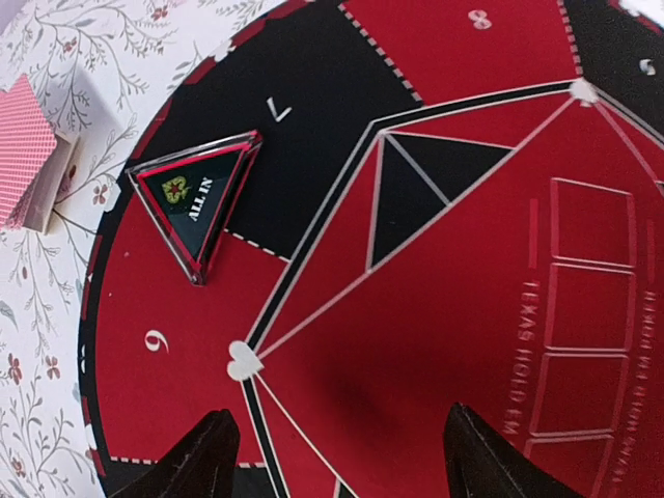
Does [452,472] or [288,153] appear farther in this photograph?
[288,153]

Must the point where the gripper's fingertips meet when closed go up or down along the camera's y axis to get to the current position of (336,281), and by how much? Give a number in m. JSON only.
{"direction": "up", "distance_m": 0.039}

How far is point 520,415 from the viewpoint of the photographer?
118 mm

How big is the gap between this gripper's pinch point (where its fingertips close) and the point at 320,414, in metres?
0.038

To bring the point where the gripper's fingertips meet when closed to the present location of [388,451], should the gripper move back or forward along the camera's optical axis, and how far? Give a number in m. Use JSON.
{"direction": "forward", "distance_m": 0.029}

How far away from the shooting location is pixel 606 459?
0.353ft

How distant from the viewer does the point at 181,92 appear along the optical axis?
0.160m

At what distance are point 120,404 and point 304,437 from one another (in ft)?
0.302

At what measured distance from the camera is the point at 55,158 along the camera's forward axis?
15.4cm

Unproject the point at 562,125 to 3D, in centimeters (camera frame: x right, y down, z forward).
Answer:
(10.6, -5.7, 13.4)

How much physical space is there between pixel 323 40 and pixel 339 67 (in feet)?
0.067

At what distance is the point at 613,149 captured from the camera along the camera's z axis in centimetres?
12.9

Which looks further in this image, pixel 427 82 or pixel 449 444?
pixel 427 82

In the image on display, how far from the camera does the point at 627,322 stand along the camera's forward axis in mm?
117

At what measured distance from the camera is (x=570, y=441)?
113mm

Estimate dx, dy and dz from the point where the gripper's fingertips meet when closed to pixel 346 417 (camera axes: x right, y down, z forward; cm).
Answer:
(0.3, 1.4, 3.4)

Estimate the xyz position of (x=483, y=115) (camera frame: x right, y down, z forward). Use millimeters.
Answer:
(66, -58, 139)

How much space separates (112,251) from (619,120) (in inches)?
10.34

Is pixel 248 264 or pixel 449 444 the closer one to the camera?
pixel 449 444

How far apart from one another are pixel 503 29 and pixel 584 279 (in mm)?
130

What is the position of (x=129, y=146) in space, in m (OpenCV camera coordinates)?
(-0.109, -0.053, 0.162)

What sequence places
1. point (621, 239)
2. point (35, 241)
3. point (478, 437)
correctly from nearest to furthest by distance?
1. point (478, 437)
2. point (621, 239)
3. point (35, 241)

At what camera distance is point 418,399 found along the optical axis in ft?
0.409

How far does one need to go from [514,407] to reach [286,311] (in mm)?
100

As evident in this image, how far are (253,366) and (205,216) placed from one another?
0.065 m

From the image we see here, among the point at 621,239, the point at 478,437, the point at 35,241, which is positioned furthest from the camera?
the point at 35,241

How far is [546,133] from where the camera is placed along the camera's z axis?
135mm
